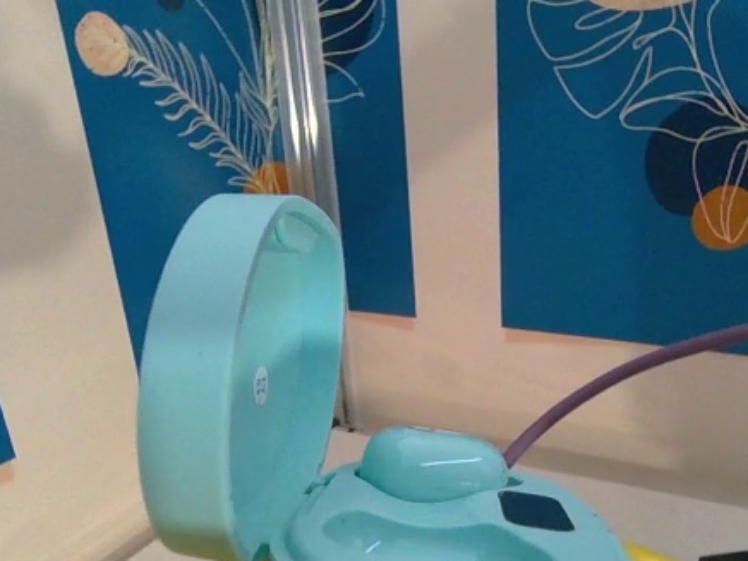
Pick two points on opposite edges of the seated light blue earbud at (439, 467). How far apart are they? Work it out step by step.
Physical size ≈ 1.9 cm
Edges: (363, 460), (507, 474)
Apparent size = √((507 − 363)² + (474 − 460)²) = 145 px
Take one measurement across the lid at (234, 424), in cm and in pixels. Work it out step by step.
Physical size ≈ 3.5 cm
Edges: (223, 560), (255, 196)
Apparent size = √((255 − 223)² + (560 − 196)²) = 365 px
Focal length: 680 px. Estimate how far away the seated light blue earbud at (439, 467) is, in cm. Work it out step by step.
Depth = focal length × physical size ÷ apparent size = 680 × 1.9 ÷ 145 = 8.9 cm
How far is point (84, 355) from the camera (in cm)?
58.0
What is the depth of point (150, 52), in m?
0.61
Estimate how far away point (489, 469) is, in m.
0.09
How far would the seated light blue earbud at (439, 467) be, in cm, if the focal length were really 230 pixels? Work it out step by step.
Depth = focal length × physical size ÷ apparent size = 230 × 1.9 ÷ 145 = 3.0 cm
